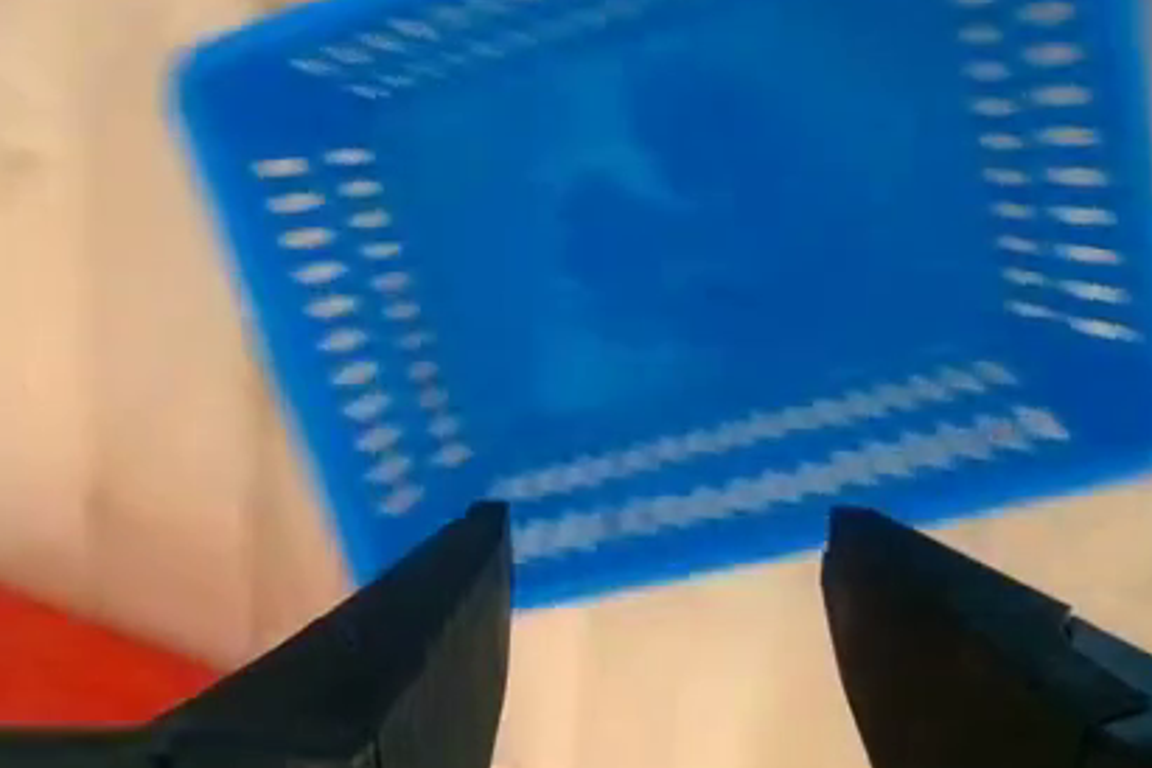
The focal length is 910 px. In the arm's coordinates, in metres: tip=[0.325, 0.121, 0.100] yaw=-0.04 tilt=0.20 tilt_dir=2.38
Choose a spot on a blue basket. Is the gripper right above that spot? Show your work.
Blue basket: at (716, 234)
Where the gripper would land: (709, 360)
Error right in the image ≈ 0.001 m
Error up in the image ≈ 0.029 m
Image right, in the arm's axes = (cos(yaw), sin(yaw)) = (cos(-0.04), sin(-0.04)) = (0.999, -0.040)
Image up, in the arm's axes = (-sin(yaw), cos(yaw)) = (0.040, 0.999)
Move = error right * image right + error up * image up = 0.001 * (0.999, -0.040) + 0.029 * (0.040, 0.999) = (0.002, 0.029) m
Goal = tip + move = (0.325, 0.121) + (0.002, 0.029) = (0.327, 0.150) m
Length of the move = sqrt(0.002^2 + 0.029^2) = 0.029 m
Lined up (within 0.02 m)? 0.029 >= 0.02, so no
